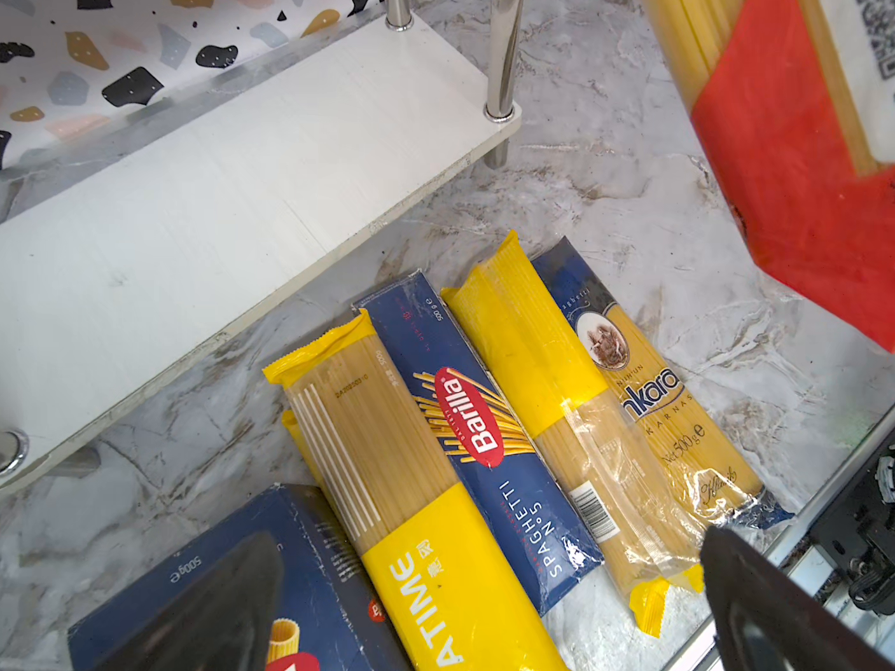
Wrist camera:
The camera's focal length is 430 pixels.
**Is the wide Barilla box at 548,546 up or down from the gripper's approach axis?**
down

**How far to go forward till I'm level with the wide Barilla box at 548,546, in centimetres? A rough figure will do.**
14 centimetres

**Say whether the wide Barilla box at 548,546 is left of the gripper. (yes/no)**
no

